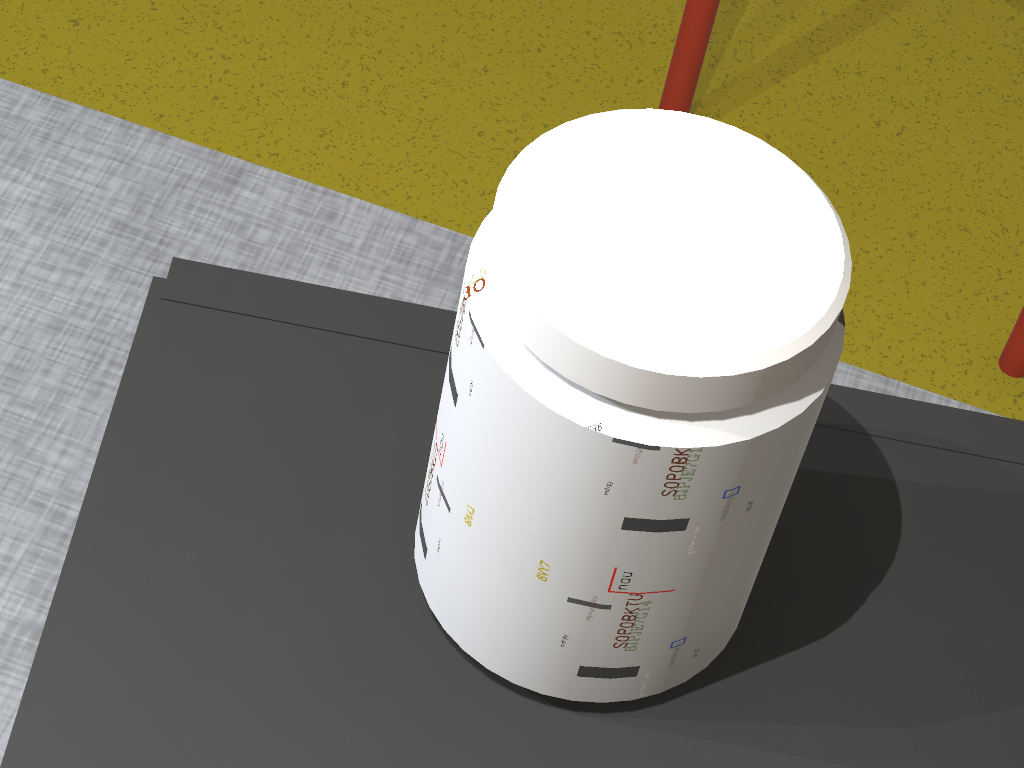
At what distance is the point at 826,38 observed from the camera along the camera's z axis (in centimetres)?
229.2

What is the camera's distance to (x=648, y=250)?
1.551 feet

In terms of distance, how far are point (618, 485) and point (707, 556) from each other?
1.38 inches

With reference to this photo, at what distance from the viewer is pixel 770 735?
0.547 meters

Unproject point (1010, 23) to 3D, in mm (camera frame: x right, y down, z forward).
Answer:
(492, -355, 2347)

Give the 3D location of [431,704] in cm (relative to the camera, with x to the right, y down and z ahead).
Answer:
(-1.8, 7.3, 53.9)

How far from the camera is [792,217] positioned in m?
0.485

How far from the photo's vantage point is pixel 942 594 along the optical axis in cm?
58.0

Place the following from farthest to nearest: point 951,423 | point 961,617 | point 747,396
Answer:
point 951,423, point 961,617, point 747,396

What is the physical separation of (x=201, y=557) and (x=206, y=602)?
0.013 meters

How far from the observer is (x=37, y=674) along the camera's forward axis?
20.85 inches

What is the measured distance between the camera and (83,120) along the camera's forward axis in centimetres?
102.4

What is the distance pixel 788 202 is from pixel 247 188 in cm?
55.4

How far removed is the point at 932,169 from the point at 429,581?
5.635 ft

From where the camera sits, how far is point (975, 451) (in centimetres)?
61.0

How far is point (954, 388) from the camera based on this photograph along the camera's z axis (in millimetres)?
2025

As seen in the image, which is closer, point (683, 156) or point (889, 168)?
point (683, 156)

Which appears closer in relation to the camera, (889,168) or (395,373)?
(395,373)

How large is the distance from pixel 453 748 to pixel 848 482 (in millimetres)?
131

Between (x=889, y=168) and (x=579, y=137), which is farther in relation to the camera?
(x=889, y=168)

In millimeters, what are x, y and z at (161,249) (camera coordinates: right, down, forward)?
(-145, -56, 983)

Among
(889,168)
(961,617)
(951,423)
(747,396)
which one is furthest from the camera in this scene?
(889,168)

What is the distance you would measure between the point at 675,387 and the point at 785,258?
39mm
